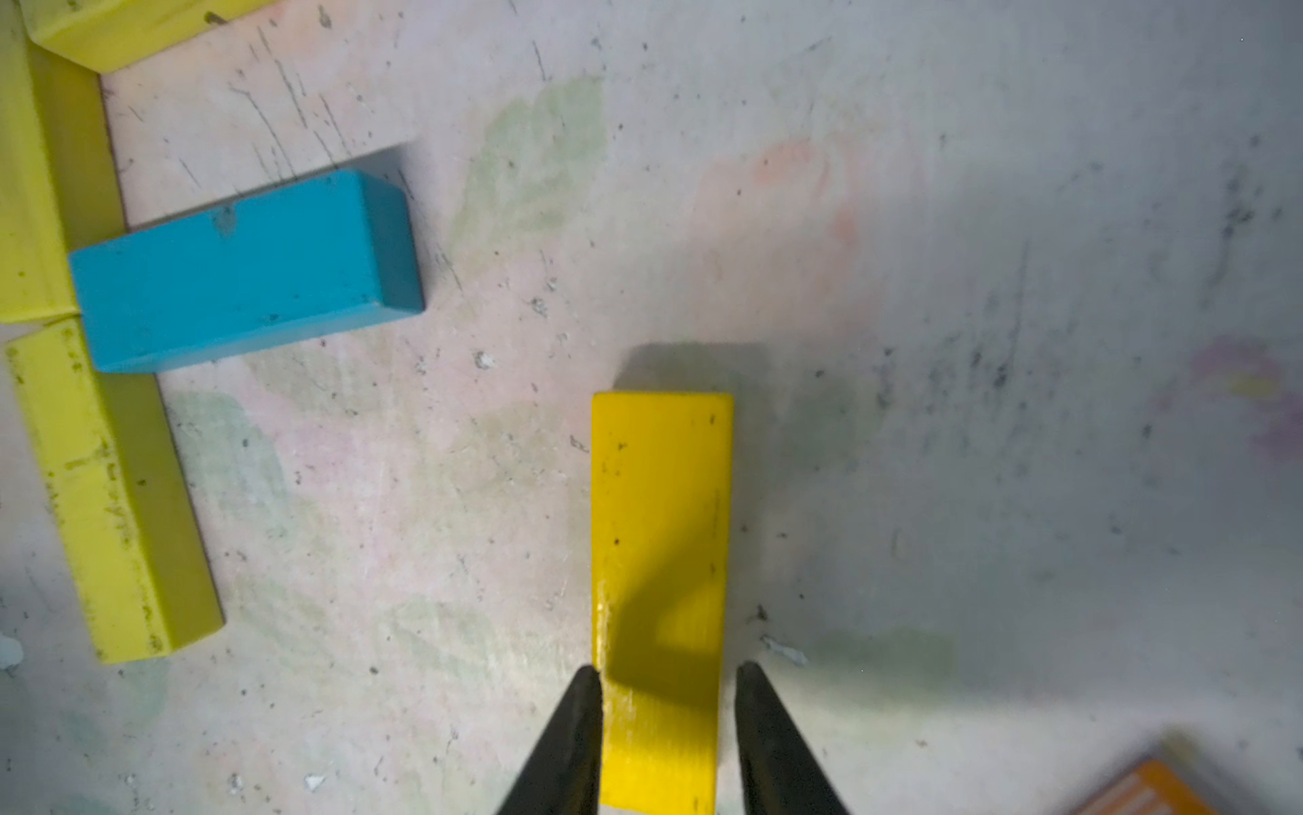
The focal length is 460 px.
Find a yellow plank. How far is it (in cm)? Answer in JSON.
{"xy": [110, 46], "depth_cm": 12.0}
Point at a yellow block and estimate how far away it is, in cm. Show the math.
Location: (662, 437)
Endpoints: (593, 602), (724, 605)
Span in pixels = sqrt((724 - 593)^2 + (605 - 602)^2) = 131 px
True span: about 2.7 cm
Depth = focal length * true span / span in pixels = 460 * 2.7 / 131 = 9.5 cm
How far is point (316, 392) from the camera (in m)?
0.129
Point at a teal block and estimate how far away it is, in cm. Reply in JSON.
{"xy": [273, 269], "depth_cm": 11.0}
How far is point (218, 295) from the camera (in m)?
0.114
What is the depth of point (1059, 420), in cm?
9.6
